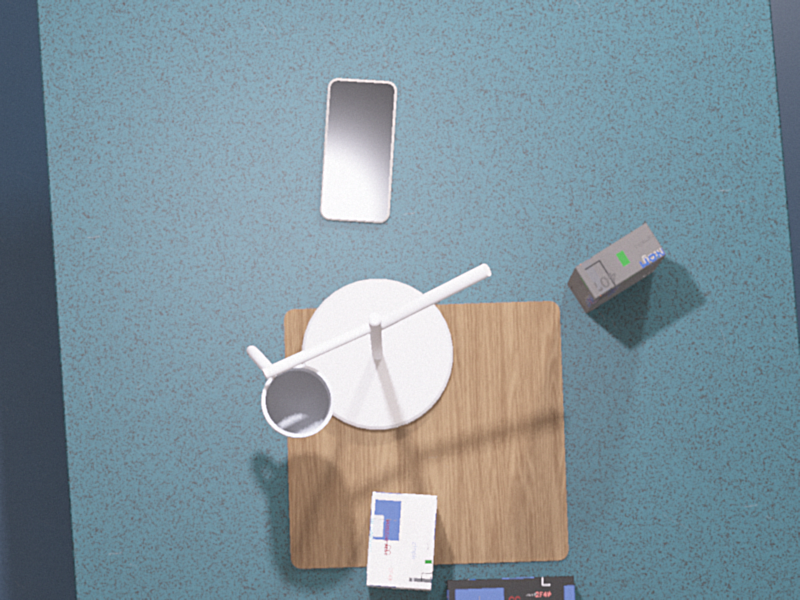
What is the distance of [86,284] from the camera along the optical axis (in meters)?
3.655

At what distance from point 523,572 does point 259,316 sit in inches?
15.37

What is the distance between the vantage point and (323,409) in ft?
11.169

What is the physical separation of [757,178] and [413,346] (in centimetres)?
41.1

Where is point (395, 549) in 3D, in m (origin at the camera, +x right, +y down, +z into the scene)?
(-0.005, 0.253, 3.475)

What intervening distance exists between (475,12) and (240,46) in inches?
10.03

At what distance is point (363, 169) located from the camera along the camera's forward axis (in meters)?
3.658

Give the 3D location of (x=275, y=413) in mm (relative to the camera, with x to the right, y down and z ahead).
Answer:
(-124, 113, 3402)

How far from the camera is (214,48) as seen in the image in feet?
12.070

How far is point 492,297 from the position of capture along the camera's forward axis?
365.4 cm

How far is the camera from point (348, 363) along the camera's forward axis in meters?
3.630

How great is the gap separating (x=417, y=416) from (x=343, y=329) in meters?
0.121

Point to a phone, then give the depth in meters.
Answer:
[358, 150], 3.660 meters

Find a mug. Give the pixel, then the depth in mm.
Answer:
(295, 398), 3404 mm

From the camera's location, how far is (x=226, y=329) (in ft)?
11.977

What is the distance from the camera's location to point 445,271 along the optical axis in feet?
11.996
